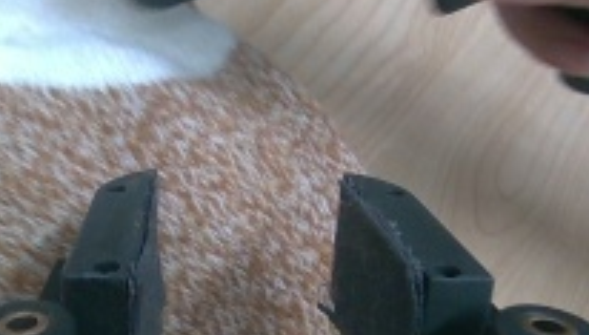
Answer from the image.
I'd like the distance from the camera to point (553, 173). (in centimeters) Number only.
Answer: 25.9
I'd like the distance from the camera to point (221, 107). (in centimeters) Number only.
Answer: 14.5
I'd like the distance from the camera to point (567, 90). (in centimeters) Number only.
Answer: 29.6
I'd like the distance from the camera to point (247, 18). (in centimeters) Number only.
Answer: 25.1
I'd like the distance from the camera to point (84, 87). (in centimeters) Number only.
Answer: 13.0
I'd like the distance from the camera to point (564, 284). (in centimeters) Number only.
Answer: 22.5
